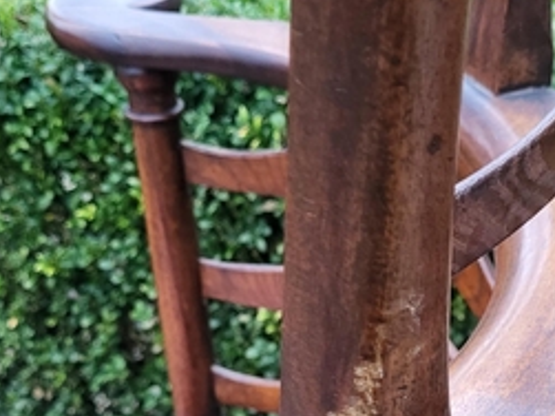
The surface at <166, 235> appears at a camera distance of 110.5 cm.
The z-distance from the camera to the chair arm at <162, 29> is 102.9 cm.
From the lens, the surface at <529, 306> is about 70.2 cm away.
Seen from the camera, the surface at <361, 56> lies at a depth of 52.9 cm.
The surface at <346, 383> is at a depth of 57.4 cm.
